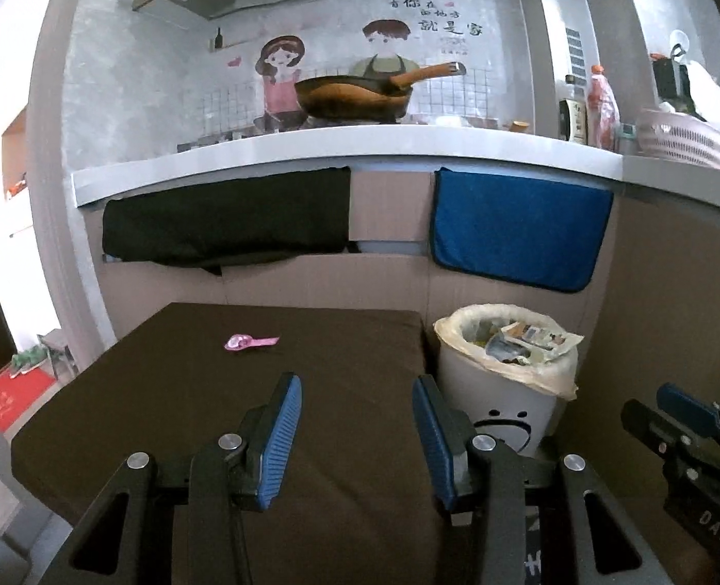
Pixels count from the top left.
Need to know the nearer one: the black cloth at <225, 223> or the kitchen counter at <354, 150>.
=> the kitchen counter
For this image, determine the depth of the white trash bin at <506, 387>. [cm]
=> 38.3 cm
am i right that the wok at <354, 96> is further from camera than the pink wrapper at <251, 342>
Return a boolean.
=> true
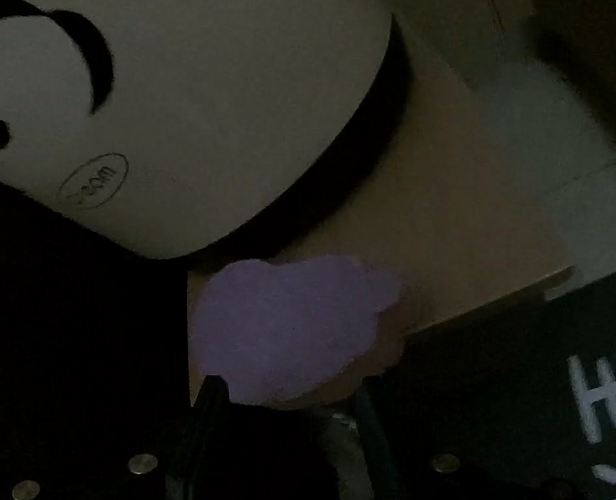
Need to know the nearer one: the white rounded lid at <135, 58> or the point at <245, 120>.
=> the white rounded lid at <135, 58>
For this image, determine the depth of the point at <423, 79>. [cm]
=> 20.1 cm
am i right that the point at <274, 183> is further from camera than the point at <272, 105>
Return a boolean.
=> true
